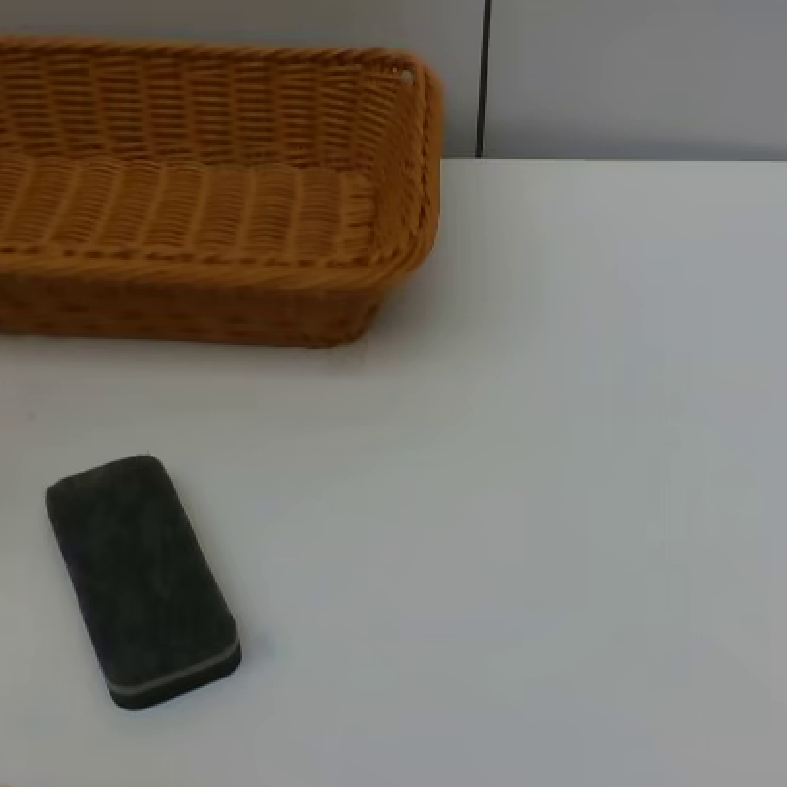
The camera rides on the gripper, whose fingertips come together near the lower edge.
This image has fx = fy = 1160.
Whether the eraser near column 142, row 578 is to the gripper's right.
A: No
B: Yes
A: No

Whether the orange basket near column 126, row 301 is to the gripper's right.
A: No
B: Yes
A: No

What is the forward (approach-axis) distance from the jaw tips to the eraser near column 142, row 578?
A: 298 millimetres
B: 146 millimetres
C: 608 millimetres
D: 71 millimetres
A: 298 millimetres

